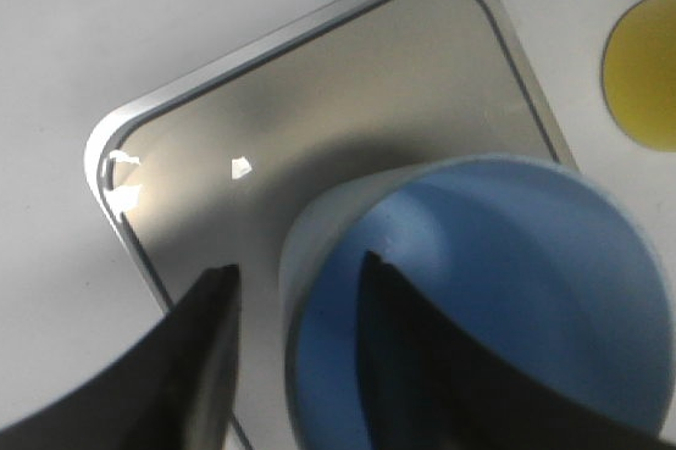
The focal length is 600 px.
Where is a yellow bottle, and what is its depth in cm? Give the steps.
Position in the image: (643, 77)
Endpoints: (644, 0), (644, 144)
Span in pixels = 144 - 0 = 144 px
True span ≈ 5.5 cm
Depth = focal length · true span / span in pixels = 600 · 5.5 / 144 = 22.9 cm
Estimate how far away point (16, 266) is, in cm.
20.4
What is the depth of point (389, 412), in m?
0.099
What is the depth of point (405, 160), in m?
0.189
